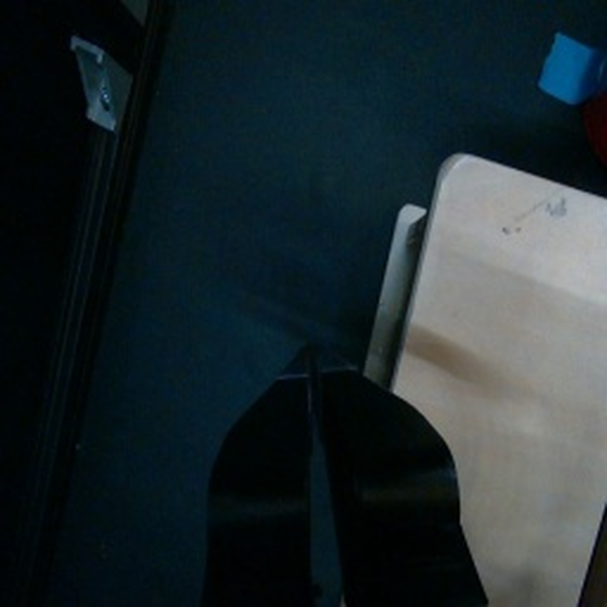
<question>Depth of pixel column 584, row 60 from the viewer?</question>
<answer>Somewhere near 22.6 cm.</answer>
<question>For this image, is pixel column 411, row 138 less than 20 cm away from the camera? Reply YES or NO.</question>
<answer>NO</answer>
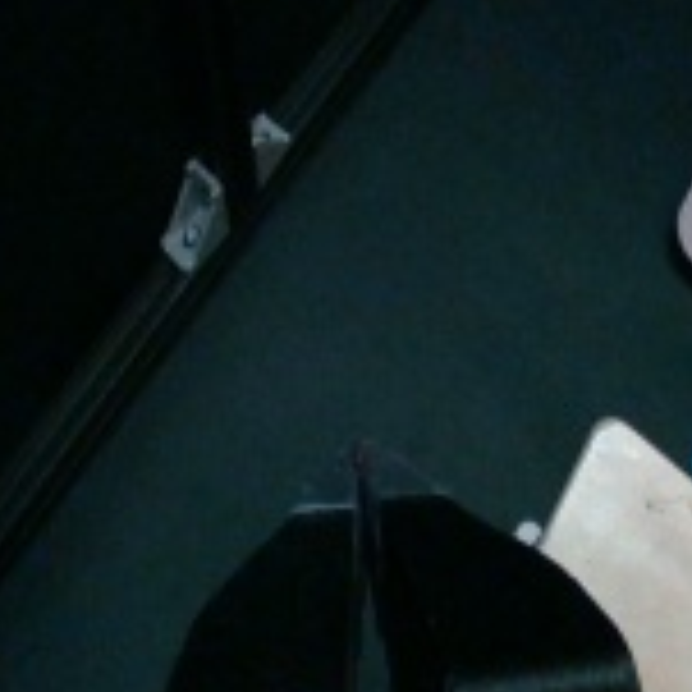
<question>Depth of pixel column 263, row 226 from the viewer?</question>
<answer>Somewhere near 39.8 cm.</answer>
<question>For this image, is pixel column 584, row 126 less than 20 cm away from the camera? Reply YES or NO.</question>
<answer>NO</answer>
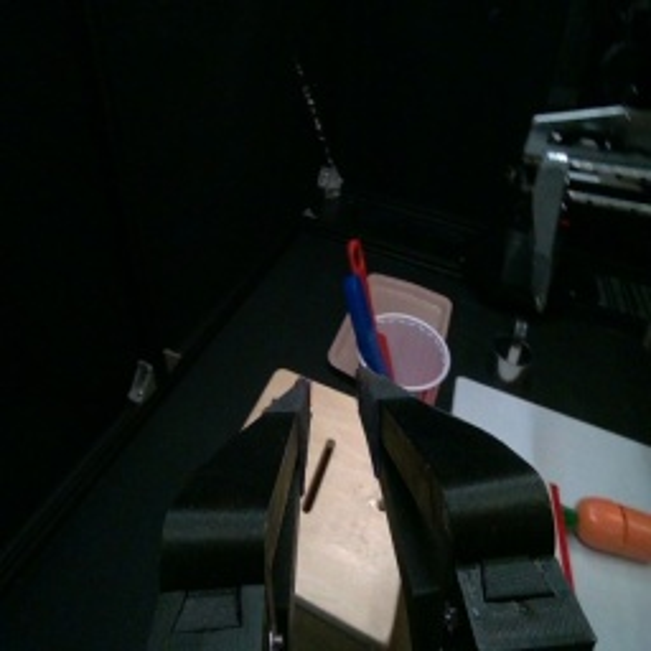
<question>Depth of pixel column 637, row 301 from the viewer?</question>
<answer>Somewhere near 67.6 cm.</answer>
<question>For this image, is pixel column 16, row 214 less than 50 cm away from the camera? Reply YES or NO.</question>
<answer>YES</answer>
